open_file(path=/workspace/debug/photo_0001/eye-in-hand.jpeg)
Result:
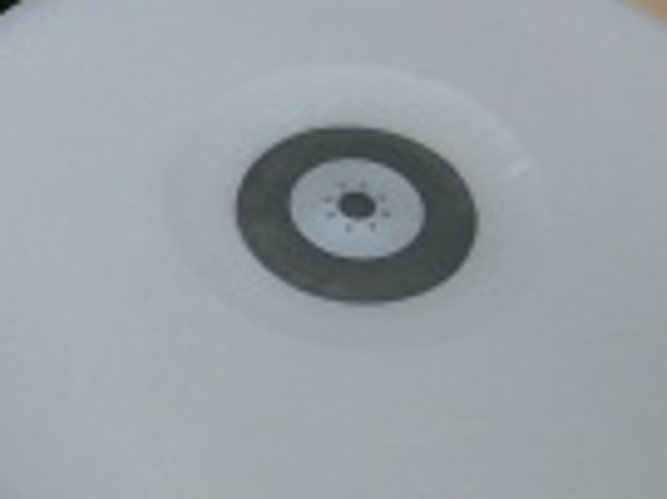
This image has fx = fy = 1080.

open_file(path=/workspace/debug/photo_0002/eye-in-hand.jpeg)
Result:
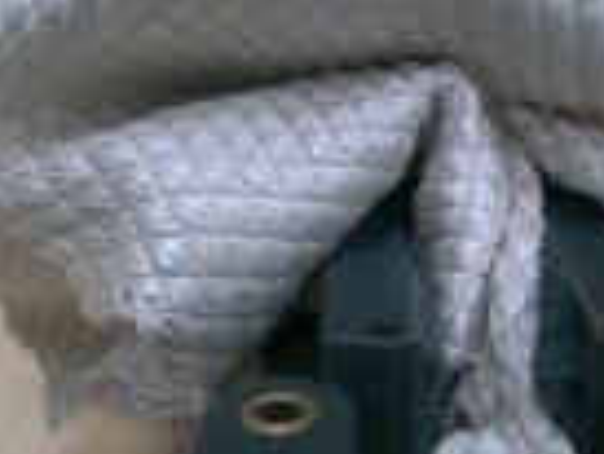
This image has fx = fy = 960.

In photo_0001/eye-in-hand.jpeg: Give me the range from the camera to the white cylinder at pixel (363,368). 6.7 cm
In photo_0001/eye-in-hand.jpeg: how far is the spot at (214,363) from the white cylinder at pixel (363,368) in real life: 0.9 cm
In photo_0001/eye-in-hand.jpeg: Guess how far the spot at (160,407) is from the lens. 6.4 cm
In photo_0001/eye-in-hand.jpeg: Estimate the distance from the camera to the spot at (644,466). 6.6 cm
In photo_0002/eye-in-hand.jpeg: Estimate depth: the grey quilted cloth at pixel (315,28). 8.6 cm
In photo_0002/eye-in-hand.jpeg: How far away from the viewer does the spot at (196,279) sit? 8.6 cm
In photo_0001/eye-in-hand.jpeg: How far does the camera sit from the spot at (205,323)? 6.8 cm
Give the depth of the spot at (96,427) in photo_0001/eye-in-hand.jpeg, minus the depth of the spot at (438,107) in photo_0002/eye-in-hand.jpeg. -2.8 cm
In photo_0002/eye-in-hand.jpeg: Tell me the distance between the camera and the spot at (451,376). 8.3 cm
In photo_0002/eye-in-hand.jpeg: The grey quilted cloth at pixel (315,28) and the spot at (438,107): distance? 1.4 cm
